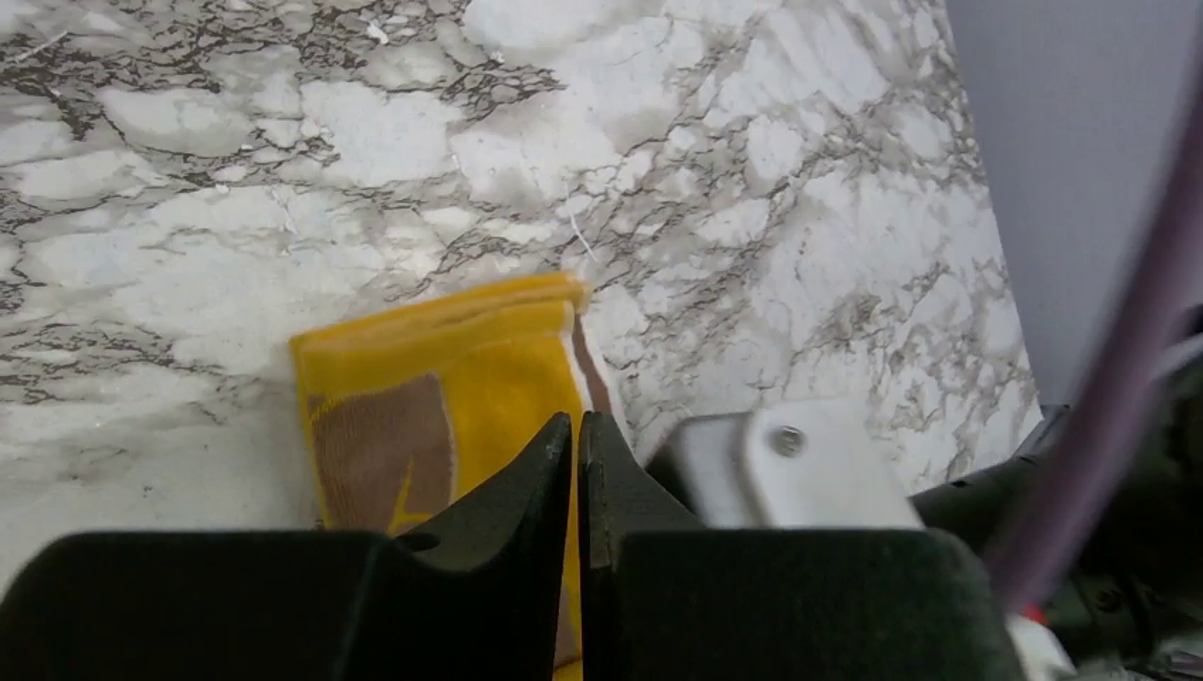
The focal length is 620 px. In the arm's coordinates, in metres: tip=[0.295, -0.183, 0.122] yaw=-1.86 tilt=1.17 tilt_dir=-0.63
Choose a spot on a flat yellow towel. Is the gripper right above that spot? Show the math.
Flat yellow towel: at (427, 385)
Spot straight below the gripper: (414, 437)
Error right in the picture ~ 0.004 m
Error up in the picture ~ 0.020 m
Picture right, in the arm's axes = (cos(yaw), sin(yaw)) = (cos(-1.86), sin(-1.86)) = (-0.285, -0.958)
Picture up, in the arm's axes = (-sin(yaw), cos(yaw)) = (0.958, -0.285)
Move = error right * picture right + error up * picture up = 0.004 * (-0.285, -0.958) + 0.020 * (0.958, -0.285) = (0.018, -0.010) m
Target = tip + move = (0.295, -0.183) + (0.018, -0.010) = (0.313, -0.193) m
Distance to move = sqrt(0.018**2 + (-0.010)**2) = 0.021 m
Lined up (within 0.02 m)? 0.021 >= 0.02, so no
